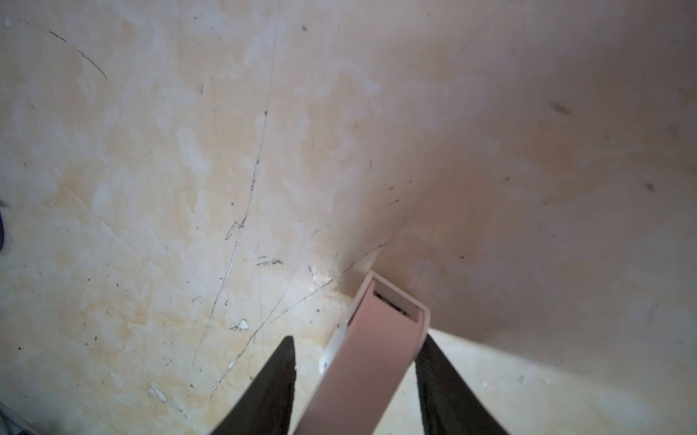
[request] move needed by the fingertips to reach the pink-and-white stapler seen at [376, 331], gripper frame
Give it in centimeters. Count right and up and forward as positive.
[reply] [0.9, 1.9, -0.7]
